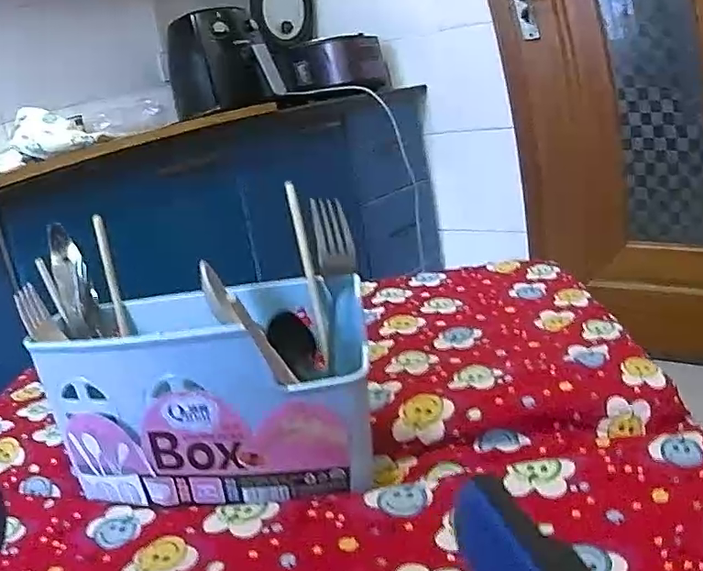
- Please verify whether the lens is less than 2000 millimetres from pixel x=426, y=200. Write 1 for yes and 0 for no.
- 1
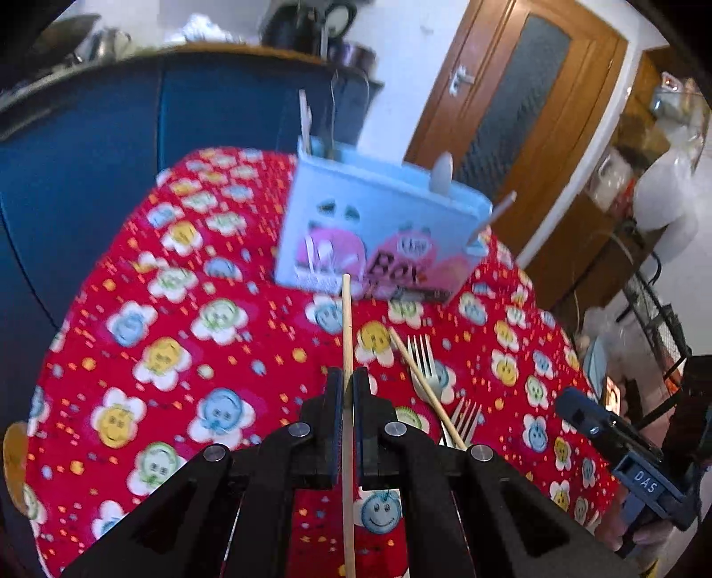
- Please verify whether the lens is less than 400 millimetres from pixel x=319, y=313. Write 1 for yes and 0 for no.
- 1
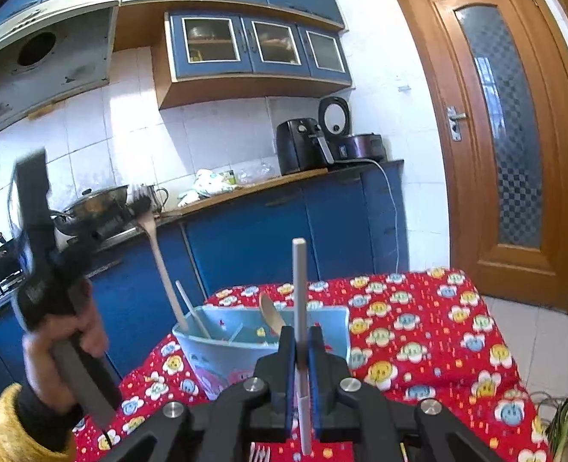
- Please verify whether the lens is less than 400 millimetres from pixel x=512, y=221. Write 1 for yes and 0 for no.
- 0
